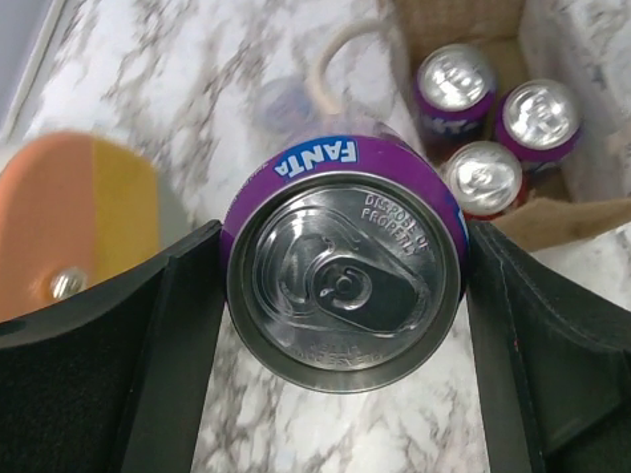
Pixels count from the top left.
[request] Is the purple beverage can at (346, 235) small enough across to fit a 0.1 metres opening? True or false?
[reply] True.
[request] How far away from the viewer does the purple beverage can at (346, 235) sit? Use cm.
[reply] About 12.0 centimetres.
